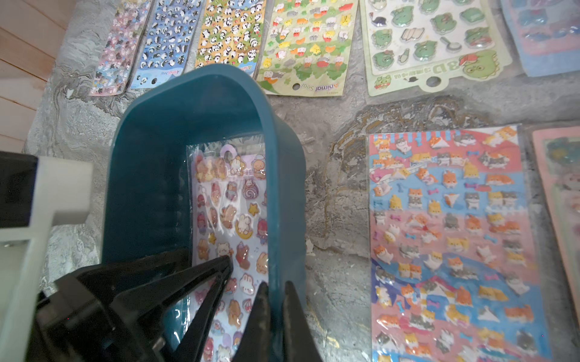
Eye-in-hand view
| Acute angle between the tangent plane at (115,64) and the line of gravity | 88 deg |
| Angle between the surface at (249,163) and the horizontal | 10 deg |
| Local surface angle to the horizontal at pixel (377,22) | 1 deg |
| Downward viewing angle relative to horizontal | 70 deg |
